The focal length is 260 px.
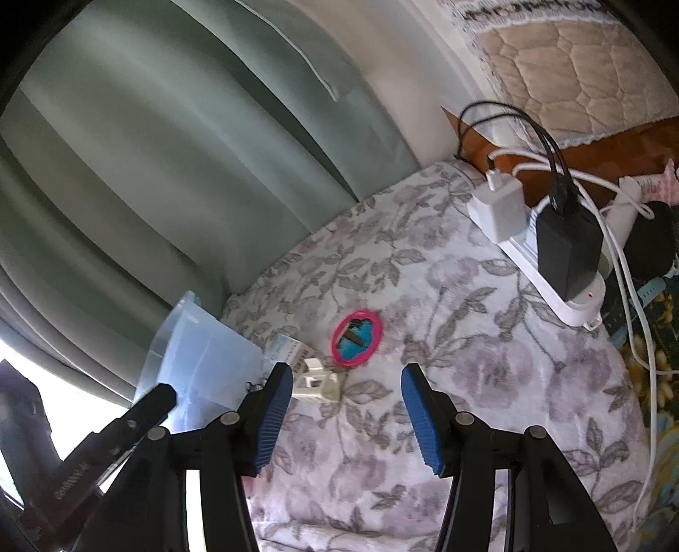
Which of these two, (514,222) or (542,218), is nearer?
(542,218)

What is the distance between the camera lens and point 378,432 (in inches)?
8.87

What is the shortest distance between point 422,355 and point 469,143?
0.947 ft

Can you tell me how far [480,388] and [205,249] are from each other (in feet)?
1.82

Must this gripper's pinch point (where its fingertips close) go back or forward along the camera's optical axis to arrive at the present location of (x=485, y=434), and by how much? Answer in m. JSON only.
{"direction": "back", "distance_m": 0.064}

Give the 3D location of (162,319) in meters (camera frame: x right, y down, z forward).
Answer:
(-0.430, 0.049, 0.507)

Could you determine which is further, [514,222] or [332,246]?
[332,246]

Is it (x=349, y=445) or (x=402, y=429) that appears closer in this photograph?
(x=402, y=429)

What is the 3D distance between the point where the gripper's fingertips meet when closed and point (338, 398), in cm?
16.8

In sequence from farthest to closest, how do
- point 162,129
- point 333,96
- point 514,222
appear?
point 162,129, point 333,96, point 514,222

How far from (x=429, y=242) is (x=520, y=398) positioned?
0.22 m

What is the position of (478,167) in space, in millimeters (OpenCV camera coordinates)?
(200, -196, 316)

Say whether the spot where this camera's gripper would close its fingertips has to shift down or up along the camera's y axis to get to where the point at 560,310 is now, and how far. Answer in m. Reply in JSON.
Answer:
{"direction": "up", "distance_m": 0.027}

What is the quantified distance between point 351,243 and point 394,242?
0.10 metres

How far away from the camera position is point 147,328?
471 millimetres

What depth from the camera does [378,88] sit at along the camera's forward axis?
31.1 cm

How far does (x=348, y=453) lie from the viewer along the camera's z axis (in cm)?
23.1

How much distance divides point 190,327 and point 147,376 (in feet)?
0.66

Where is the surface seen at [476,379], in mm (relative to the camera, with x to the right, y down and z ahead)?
(112, 69, 194)

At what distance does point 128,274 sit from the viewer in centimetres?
46.6

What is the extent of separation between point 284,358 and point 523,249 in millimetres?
309

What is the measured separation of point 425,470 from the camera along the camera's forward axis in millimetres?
177

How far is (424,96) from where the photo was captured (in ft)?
0.97

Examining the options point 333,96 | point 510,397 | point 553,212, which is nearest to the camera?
point 553,212

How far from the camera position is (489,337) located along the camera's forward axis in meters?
0.20

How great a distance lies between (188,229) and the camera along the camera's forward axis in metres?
0.45

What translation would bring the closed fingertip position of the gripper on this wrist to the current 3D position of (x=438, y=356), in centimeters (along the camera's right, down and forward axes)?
(8.8, 1.7, 10.1)
